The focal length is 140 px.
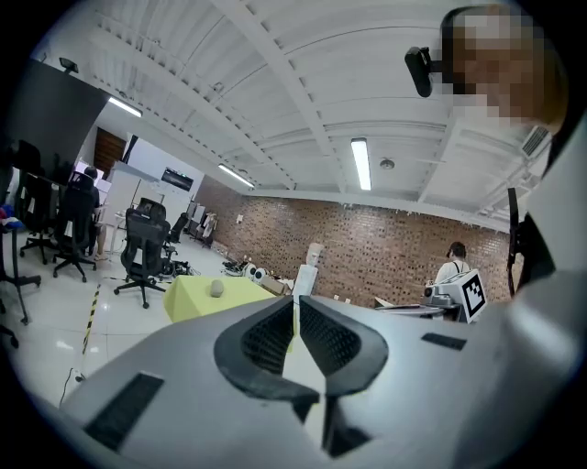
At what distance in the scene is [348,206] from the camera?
3.008 metres

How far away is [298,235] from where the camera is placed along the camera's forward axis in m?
3.447

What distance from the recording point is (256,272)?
10.510 ft

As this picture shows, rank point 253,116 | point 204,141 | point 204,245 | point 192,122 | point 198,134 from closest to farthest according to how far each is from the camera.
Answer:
point 253,116 < point 192,122 < point 198,134 < point 204,141 < point 204,245

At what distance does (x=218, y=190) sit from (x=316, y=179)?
17.334 feet

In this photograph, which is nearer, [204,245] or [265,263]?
[265,263]

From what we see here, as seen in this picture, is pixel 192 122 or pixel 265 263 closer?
pixel 192 122

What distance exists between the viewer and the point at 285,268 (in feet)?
11.066

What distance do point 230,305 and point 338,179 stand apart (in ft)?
9.325

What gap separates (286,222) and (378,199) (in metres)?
2.319

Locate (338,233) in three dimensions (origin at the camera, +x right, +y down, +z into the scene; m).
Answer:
(1.001, 0.086, 2.970)

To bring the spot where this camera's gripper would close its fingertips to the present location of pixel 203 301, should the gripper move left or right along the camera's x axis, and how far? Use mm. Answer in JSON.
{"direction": "left", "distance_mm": 484}

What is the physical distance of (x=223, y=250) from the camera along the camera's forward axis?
4.623 meters

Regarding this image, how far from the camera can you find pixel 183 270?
209.0 centimetres

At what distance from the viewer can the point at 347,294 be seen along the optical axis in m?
2.541

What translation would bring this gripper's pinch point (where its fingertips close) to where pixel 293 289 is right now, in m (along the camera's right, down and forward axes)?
(-0.020, 1.264, 2.783)

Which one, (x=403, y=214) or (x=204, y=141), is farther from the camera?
(x=204, y=141)

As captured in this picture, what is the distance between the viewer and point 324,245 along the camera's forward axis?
10.033 feet

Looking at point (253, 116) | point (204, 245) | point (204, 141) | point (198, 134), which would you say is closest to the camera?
point (253, 116)

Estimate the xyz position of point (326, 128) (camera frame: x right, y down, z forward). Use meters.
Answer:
(0.492, -1.488, 1.748)

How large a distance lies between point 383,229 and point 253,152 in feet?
10.229

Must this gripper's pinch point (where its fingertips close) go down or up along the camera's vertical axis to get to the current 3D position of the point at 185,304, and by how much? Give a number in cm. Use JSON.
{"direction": "down", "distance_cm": 36.2}

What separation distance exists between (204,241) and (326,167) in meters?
5.389

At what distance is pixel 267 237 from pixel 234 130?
2.766 metres

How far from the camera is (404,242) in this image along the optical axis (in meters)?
2.258

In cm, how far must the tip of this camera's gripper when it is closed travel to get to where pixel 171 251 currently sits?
199.8

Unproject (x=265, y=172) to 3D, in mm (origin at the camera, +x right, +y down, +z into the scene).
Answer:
(-813, -1645, 3800)
